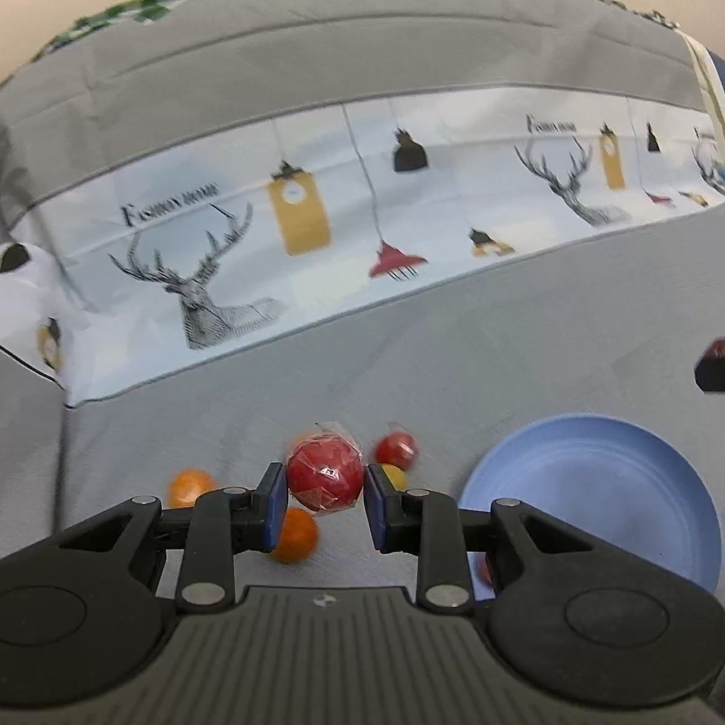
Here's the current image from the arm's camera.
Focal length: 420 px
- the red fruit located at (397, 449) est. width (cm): 3.0
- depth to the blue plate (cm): 25.0
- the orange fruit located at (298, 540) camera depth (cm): 25.0
